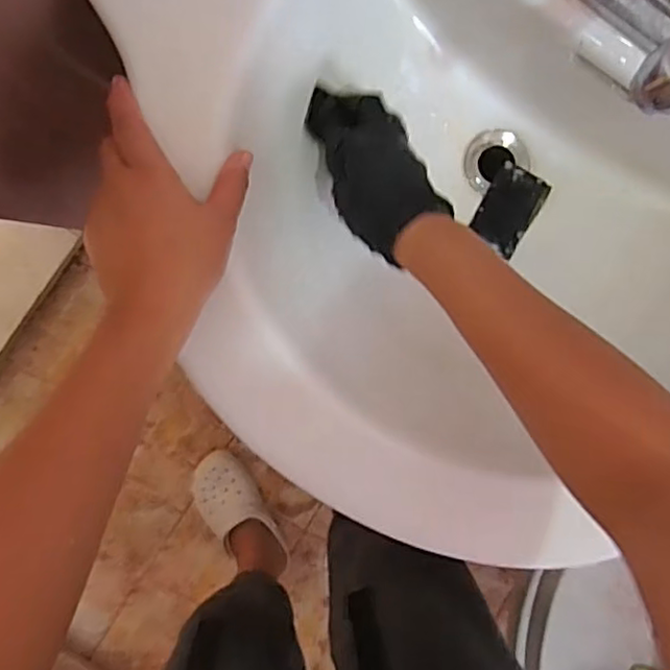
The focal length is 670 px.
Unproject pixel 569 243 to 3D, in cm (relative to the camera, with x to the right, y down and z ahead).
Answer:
(21.1, -8.6, 57.0)

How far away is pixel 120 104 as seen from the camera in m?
0.393

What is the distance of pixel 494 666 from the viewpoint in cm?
61.5

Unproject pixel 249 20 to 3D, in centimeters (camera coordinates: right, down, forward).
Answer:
(-5.1, -20.0, 39.9)

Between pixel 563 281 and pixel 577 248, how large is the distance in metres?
0.032

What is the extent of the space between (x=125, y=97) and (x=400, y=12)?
22.4cm

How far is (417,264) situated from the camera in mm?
418

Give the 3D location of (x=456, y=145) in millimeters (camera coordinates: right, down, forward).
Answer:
(111, -172, 564)

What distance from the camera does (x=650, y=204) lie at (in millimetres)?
514

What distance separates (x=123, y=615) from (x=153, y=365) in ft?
3.272

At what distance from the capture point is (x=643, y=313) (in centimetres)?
53.1

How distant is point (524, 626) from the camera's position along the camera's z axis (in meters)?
0.860

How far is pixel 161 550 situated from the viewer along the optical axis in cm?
125.0

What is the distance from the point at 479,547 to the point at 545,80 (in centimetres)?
38.2

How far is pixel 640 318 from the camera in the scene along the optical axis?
53.3 centimetres

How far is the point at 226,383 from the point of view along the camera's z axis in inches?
17.05

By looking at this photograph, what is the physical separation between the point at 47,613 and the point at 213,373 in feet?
0.515
